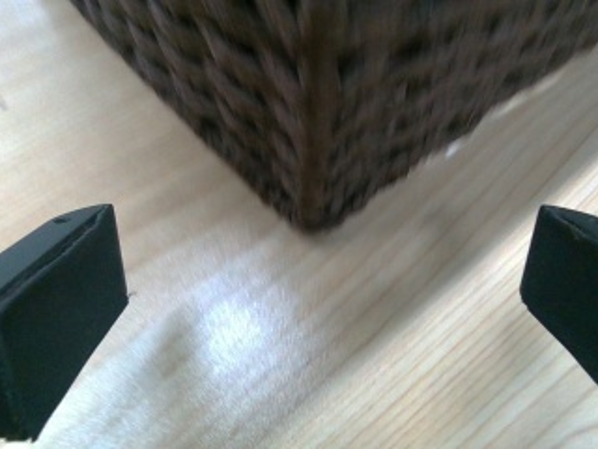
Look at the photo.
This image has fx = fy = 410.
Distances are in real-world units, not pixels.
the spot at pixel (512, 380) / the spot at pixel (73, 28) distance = 21 cm
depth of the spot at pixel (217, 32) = 9 cm
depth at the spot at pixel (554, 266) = 8 cm
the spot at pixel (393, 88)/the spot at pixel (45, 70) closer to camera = the spot at pixel (393, 88)
